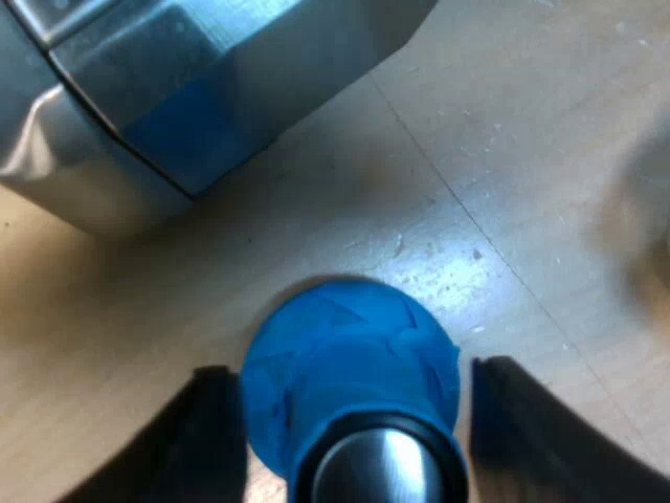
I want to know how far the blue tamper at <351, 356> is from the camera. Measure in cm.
11.7 centimetres
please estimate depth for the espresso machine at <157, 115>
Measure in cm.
10.1 centimetres
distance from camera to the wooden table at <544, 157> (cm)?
15.6 centimetres
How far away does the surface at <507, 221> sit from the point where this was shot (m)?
0.156 metres
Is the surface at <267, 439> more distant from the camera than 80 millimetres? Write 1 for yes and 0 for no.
1
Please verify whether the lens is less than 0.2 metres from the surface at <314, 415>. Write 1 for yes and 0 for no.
1
